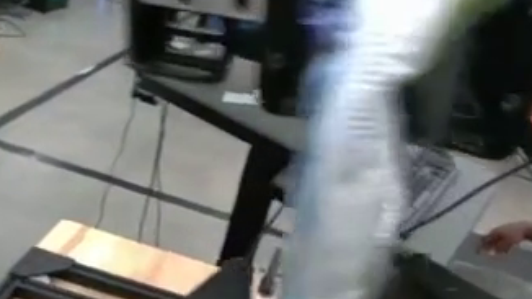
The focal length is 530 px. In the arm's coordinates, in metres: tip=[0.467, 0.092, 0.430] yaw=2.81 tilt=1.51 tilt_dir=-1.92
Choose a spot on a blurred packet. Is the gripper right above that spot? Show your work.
Blurred packet: pixel (351, 191)
Where the gripper would land: (322, 272)
Gap right in the picture: about -0.005 m, ignoring height (the point only appears right of the landing spot because of the viewpoint)
Gap up in the picture: about -0.016 m, ignoring height (the point only appears above the landing spot because of the viewpoint)
Picture right, in the arm's axes = (cos(yaw), sin(yaw)) = (cos(2.81), sin(2.81)) = (-0.946, 0.326)
Picture up, in the arm's axes = (-sin(yaw), cos(yaw)) = (-0.326, -0.946)
Move = gap right * picture right + gap up * picture up = -0.005 * (-0.946, 0.326) + (-0.016) * (-0.326, -0.946) = (0.010, 0.014) m
Goal = tip + move = (0.467, 0.092) + (0.010, 0.014) = (0.477, 0.106) m
Distance to move = sqrt(0.010^2 + 0.014^2) = 0.017 m
Lined up (within 0.02 m)? 0.017 < 0.02, so yes
